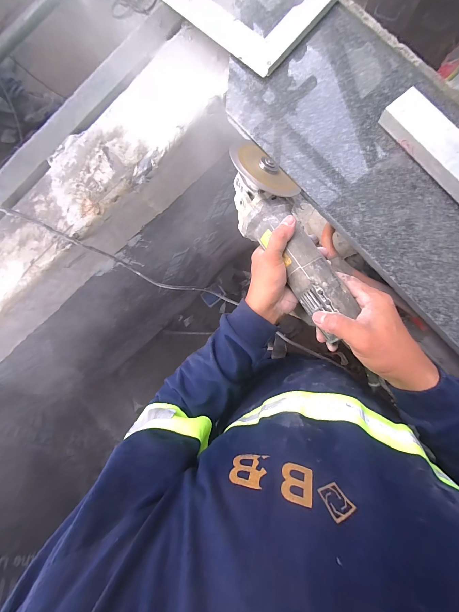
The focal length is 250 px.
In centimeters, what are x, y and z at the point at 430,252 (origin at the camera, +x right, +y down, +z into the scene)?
(25.2, -6.9, 31.4)

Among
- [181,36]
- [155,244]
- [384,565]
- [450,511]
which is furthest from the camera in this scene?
[155,244]

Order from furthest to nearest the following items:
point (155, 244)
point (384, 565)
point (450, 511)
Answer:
point (155, 244), point (450, 511), point (384, 565)

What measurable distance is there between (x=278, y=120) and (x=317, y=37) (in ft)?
0.399

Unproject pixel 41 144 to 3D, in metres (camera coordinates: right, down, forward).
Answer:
(-0.314, -0.272, 0.399)

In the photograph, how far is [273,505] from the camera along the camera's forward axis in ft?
0.631

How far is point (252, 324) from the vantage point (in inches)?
13.01

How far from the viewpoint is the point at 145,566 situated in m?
0.166

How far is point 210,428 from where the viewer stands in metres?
0.352

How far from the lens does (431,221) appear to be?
1.025 feet

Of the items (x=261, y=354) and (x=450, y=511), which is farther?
(x=261, y=354)

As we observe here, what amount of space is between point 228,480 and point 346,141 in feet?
1.340

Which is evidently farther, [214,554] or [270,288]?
[270,288]

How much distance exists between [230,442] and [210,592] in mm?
109

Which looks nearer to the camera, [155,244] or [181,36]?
[181,36]

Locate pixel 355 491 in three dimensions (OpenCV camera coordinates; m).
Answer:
(0.100, 0.145, 0.209)

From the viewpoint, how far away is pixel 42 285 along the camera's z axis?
1.445 ft

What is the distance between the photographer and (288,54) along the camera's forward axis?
12.83 inches

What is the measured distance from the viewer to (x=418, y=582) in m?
0.163

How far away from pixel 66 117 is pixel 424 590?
2.145ft

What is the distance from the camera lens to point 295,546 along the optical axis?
170 millimetres

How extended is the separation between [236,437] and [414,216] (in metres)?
0.340

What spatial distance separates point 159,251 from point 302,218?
0.371m
